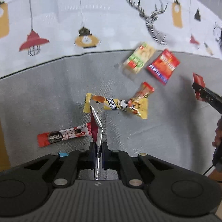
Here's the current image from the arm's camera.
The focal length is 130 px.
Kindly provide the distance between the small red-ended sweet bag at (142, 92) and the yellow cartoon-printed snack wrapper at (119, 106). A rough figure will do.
8 cm
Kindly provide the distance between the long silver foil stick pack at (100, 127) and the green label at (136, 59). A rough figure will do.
21 cm
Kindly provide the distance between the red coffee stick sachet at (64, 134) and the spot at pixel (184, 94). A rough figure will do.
32 cm
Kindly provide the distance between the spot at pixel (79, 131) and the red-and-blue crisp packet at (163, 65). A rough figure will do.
28 cm
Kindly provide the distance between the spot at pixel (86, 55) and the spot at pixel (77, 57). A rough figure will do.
2 cm
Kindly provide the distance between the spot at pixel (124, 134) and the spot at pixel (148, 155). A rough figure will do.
15 cm
